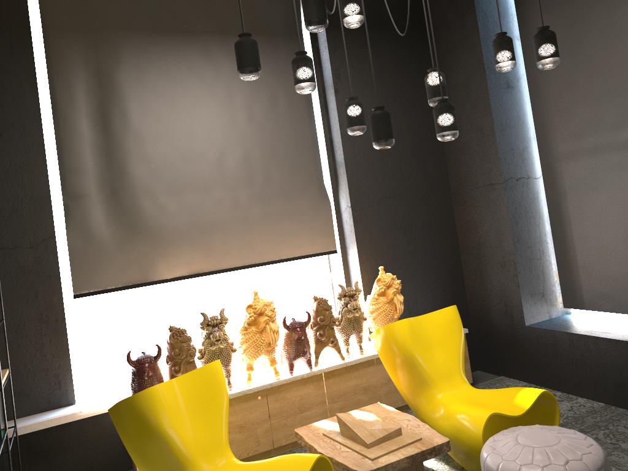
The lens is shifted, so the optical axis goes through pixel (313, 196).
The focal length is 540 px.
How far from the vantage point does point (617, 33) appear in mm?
3990

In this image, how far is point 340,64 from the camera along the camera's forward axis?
4.82 metres

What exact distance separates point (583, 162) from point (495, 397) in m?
2.09

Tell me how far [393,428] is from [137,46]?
3337 mm

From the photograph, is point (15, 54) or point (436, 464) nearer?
point (436, 464)

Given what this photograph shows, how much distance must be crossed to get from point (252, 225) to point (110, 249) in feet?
3.70

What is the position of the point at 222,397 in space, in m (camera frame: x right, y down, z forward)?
(-0.52, 1.15, 3.08)

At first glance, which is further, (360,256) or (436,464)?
(360,256)

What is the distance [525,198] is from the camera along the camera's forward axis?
4679mm

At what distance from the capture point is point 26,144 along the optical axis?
12.8 ft

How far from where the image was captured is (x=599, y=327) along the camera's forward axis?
13.6 ft

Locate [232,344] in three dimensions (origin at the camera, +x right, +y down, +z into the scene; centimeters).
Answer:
(-57, 105, 381)

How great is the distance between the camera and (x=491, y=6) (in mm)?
4735

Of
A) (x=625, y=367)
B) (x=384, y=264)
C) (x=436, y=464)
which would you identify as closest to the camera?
(x=436, y=464)

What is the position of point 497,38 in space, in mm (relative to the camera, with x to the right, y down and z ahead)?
(1114, -961, 3302)

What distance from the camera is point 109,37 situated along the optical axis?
420cm

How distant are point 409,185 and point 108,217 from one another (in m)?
2.61

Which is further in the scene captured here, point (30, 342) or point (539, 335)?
point (539, 335)

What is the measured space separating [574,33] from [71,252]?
4.21 metres

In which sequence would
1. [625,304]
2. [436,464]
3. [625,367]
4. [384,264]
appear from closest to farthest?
1. [436,464]
2. [625,367]
3. [625,304]
4. [384,264]

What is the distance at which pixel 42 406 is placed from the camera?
3.78m

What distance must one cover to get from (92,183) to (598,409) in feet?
13.2

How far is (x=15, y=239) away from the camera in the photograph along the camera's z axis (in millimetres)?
3812
